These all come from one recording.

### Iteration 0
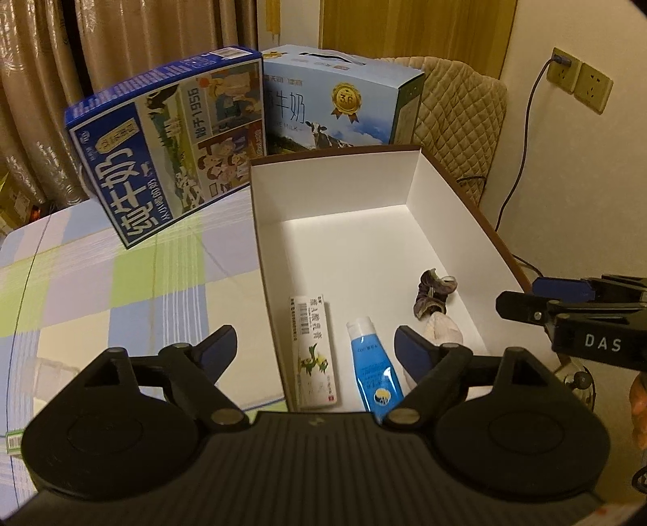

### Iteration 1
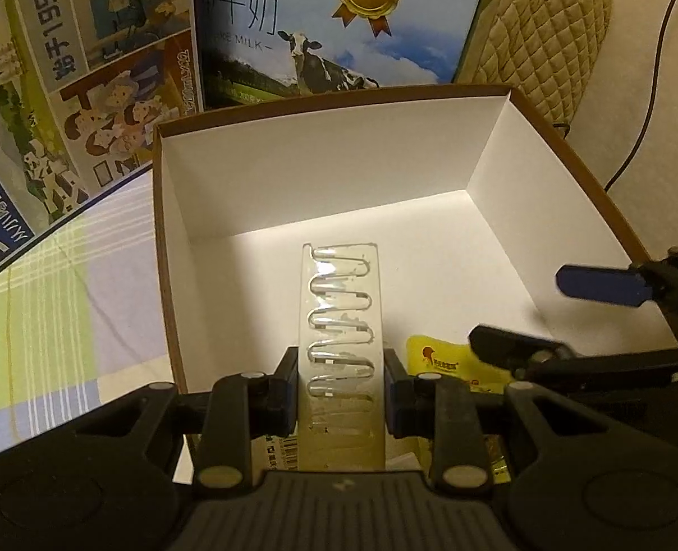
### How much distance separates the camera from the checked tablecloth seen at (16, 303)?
258 mm.

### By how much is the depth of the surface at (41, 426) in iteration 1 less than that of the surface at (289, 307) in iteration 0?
113 mm.

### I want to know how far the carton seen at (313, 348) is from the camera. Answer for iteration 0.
300 mm.

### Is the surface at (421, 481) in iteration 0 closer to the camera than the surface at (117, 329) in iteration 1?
Yes.

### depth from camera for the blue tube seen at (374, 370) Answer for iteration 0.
295 mm.

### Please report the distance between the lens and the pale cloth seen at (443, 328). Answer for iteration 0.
288 mm.

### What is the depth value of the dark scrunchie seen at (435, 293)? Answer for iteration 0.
334 mm.

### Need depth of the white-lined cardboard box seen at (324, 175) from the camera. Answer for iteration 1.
283 mm.

